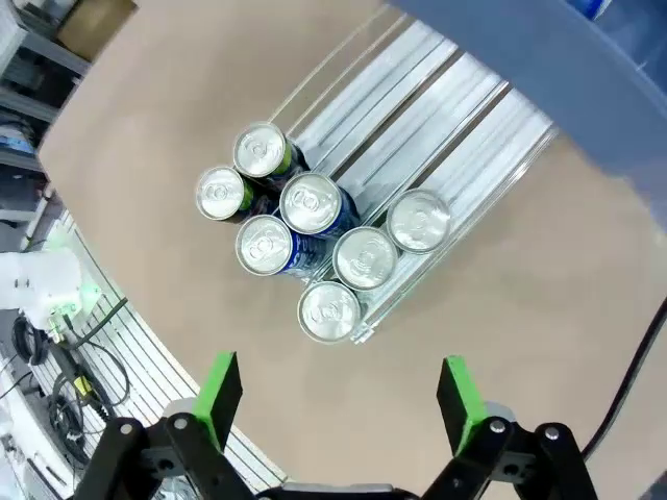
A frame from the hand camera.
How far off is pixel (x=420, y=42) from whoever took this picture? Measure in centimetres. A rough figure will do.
41cm.

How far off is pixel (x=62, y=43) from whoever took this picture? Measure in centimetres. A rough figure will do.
121cm.

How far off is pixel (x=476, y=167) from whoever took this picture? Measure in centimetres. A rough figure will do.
41cm.

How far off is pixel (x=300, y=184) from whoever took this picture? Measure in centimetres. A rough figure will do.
31cm.

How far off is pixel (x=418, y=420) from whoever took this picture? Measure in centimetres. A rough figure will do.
43cm.

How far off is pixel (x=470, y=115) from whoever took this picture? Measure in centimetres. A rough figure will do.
41cm.

